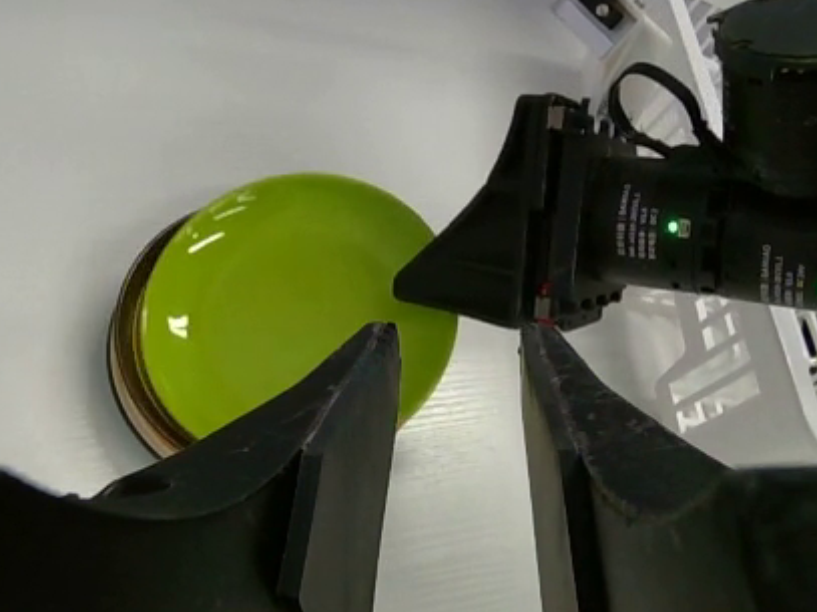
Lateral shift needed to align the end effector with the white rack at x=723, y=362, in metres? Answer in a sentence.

The sideways correction needed to align the end effector with the white rack at x=723, y=362 is 0.166 metres to the right.

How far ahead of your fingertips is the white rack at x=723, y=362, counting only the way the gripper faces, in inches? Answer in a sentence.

In the gripper's forward direction, the gap from the tips to the white rack at x=723, y=362 measures 7.6 inches.

